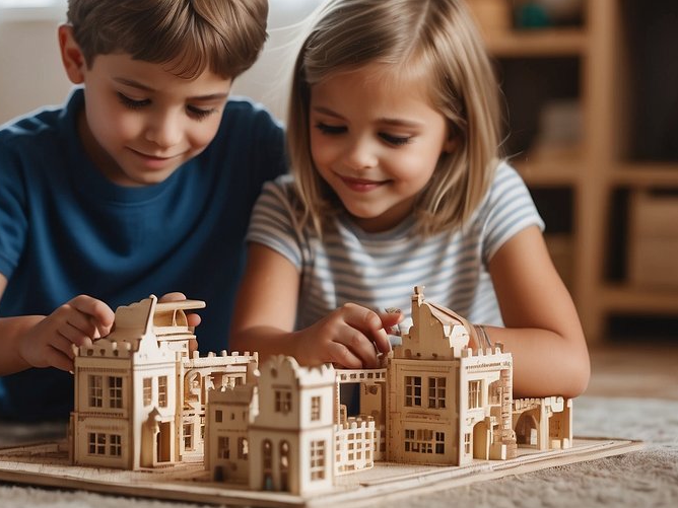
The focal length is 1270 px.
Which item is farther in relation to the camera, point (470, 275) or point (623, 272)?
point (623, 272)

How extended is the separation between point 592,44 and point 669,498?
1.57 metres

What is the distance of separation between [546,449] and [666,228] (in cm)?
133

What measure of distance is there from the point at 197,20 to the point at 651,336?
62.8 inches

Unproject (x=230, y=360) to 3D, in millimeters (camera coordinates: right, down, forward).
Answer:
(-89, 88, 1051)

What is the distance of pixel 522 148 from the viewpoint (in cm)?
278

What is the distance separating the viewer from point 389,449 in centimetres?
105

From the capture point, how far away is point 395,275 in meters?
1.32

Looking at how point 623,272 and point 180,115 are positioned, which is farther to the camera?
point 623,272

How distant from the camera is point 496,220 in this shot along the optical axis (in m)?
1.30

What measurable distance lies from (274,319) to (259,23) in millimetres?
290

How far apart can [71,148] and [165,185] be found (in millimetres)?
107

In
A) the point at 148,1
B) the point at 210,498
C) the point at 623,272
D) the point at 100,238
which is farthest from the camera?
the point at 623,272

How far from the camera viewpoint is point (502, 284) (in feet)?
4.20

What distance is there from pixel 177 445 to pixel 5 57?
225cm

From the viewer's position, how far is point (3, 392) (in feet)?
4.58

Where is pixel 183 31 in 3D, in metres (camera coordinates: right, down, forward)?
(-0.14, -0.20, 1.14)

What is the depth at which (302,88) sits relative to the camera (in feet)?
4.18

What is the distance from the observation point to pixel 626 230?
2.69 metres

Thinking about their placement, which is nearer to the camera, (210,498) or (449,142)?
(210,498)

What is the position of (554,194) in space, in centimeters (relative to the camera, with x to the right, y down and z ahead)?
(47, -13, 281)

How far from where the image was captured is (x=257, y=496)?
0.88 metres

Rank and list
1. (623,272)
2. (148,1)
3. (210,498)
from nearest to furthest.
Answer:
(210,498)
(148,1)
(623,272)
